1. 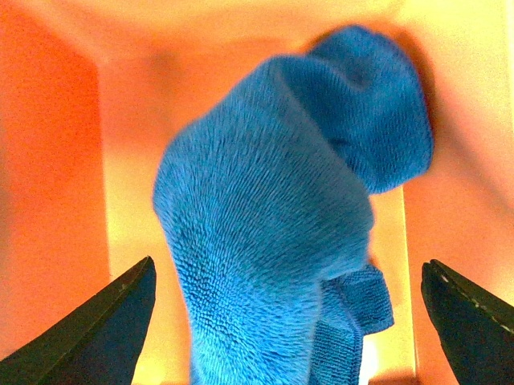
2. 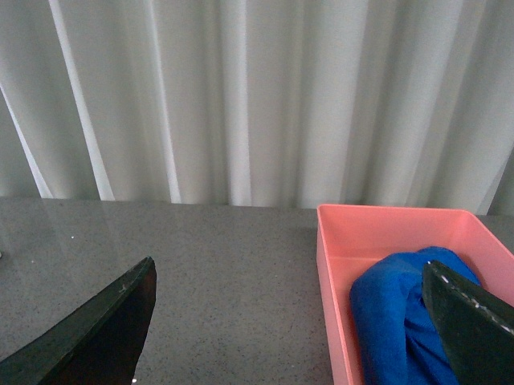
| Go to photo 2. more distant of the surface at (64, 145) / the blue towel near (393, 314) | The surface at (64, 145) |
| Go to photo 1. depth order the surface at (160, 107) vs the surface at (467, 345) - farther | The surface at (160, 107) |
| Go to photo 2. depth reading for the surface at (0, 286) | 19.8 inches |
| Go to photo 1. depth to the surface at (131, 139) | 9.4 inches |
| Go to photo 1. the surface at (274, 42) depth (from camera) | 8.4 inches |
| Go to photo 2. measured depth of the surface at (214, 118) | 25.9 inches |
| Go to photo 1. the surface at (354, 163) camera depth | 7.6 inches |
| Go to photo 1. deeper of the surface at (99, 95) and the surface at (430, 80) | The surface at (99, 95) |
